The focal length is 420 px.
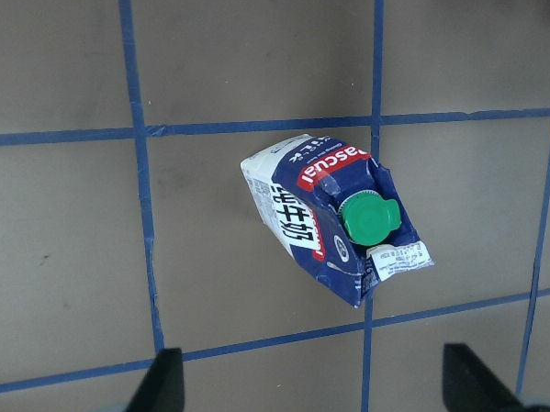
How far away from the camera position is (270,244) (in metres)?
0.45

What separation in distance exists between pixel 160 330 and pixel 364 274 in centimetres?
26.5

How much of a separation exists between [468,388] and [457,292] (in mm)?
439

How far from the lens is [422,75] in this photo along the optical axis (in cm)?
44.1

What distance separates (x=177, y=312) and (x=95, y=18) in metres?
0.29

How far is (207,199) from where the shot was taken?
16.52 inches

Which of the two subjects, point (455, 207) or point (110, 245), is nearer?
point (110, 245)

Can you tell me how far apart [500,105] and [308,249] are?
317mm

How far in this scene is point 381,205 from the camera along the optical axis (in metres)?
0.25

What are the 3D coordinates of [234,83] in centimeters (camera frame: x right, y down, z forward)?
(-3.8, -11.5, 39.8)

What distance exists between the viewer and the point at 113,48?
365mm

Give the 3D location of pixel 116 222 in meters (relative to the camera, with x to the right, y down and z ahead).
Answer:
(-0.150, 0.016, 0.404)

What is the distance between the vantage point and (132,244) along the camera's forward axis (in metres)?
0.41

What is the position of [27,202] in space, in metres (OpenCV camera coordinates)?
(-0.221, -0.003, 0.380)

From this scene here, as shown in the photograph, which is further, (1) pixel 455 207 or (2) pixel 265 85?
(1) pixel 455 207

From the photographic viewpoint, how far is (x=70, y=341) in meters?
0.42

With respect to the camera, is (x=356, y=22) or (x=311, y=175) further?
(x=356, y=22)

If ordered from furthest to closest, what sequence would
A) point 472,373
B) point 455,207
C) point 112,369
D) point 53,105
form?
1. point 455,207
2. point 112,369
3. point 53,105
4. point 472,373

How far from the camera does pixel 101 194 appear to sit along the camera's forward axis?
394 mm

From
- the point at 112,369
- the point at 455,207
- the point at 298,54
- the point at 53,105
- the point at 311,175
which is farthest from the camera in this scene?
the point at 455,207

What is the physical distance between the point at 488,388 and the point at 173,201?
0.34m

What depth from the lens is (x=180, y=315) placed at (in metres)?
0.44

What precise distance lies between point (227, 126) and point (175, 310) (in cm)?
19.6
